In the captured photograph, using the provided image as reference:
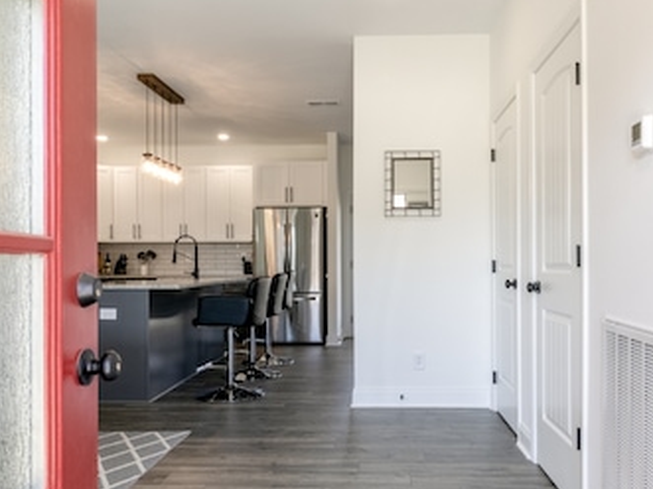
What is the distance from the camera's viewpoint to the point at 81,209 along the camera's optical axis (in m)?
0.97

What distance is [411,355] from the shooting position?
4245 mm

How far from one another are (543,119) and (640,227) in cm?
125

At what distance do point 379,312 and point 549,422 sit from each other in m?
1.75

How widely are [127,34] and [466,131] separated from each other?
2493mm

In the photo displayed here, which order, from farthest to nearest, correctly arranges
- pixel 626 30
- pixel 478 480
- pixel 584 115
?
pixel 478 480 → pixel 584 115 → pixel 626 30

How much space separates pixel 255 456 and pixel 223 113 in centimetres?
443

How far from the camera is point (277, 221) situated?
8.08 m

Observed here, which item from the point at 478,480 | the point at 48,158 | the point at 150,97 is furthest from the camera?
the point at 150,97

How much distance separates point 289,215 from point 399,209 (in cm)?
390

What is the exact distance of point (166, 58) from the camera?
5.00 metres

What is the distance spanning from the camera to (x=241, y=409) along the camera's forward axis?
14.2ft

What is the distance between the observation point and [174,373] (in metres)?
5.16

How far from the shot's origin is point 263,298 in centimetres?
518

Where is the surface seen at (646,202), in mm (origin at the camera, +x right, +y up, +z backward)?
(948, 124, -1718)

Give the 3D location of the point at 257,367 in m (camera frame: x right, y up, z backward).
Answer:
(-0.65, -1.20, -5.80)

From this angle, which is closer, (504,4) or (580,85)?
(580,85)

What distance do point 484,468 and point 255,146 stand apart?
6423 millimetres

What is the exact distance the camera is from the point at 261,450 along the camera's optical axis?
333 centimetres

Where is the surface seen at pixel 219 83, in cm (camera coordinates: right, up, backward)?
(-94, 143, -568)

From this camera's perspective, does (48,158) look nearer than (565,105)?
Yes

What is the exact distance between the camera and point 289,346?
310 inches
